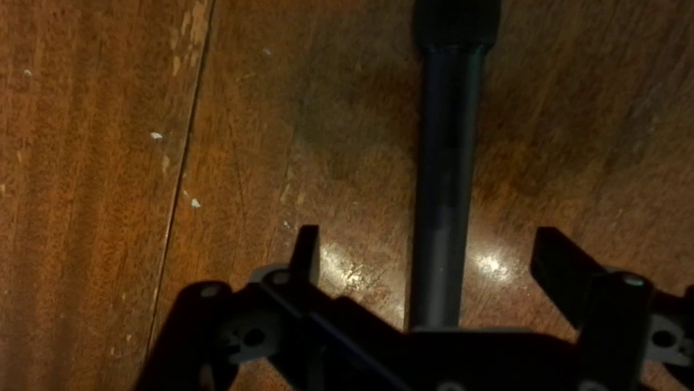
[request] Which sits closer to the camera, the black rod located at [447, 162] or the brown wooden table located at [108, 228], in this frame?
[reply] The black rod
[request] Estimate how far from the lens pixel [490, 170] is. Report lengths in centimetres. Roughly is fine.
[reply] 19 centimetres
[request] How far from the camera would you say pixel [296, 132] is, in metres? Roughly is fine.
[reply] 0.20 metres
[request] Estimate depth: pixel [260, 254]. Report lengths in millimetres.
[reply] 216 millimetres
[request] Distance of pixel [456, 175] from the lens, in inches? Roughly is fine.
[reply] 7 inches
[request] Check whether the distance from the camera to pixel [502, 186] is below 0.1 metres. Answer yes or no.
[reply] No
